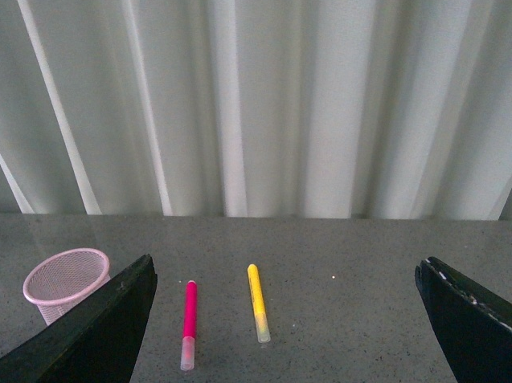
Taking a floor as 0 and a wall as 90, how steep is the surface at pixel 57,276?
55°
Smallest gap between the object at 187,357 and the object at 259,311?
3.0 inches
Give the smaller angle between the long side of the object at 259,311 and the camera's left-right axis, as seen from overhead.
82°
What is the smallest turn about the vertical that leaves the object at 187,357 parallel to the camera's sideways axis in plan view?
82°
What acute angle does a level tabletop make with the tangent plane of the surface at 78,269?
56°
